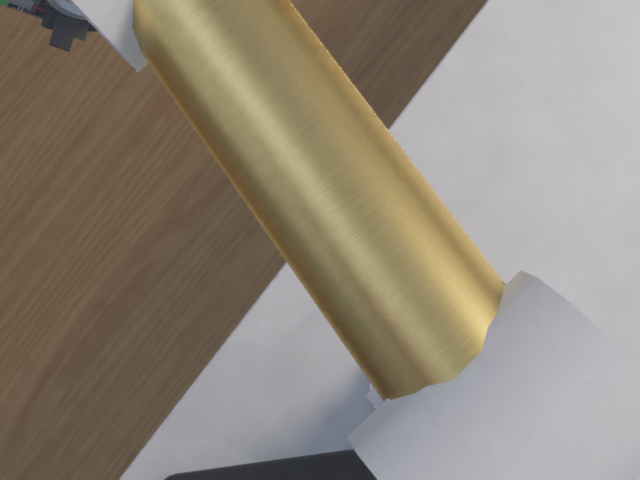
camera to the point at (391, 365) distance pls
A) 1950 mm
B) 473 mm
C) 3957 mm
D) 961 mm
B
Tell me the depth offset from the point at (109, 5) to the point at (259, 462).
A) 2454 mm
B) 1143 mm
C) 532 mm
C
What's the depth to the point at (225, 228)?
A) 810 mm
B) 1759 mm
B
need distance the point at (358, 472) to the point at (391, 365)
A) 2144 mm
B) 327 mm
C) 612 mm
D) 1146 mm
C
